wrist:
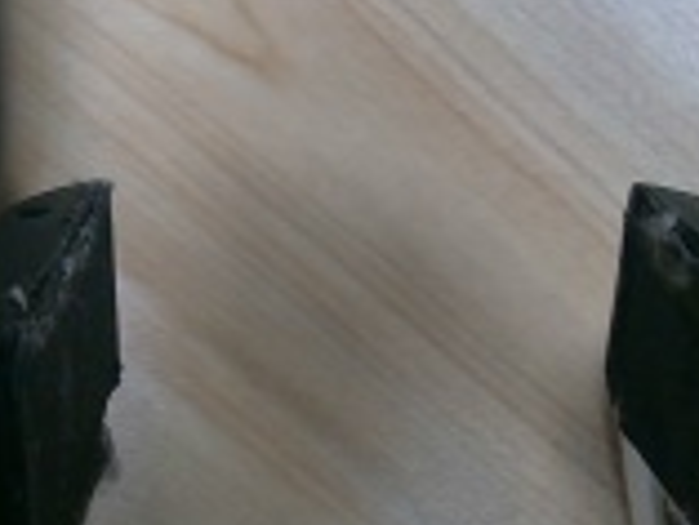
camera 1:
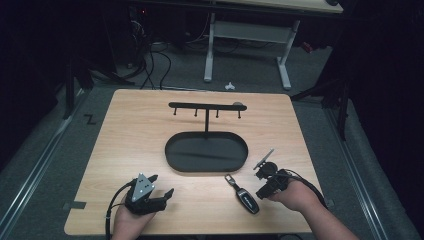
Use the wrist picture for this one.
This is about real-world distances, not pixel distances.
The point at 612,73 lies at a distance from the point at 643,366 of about 4.5 centimetres.
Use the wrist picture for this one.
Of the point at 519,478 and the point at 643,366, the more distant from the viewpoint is the point at 519,478.
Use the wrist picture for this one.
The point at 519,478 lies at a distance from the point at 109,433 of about 5.7 centimetres.
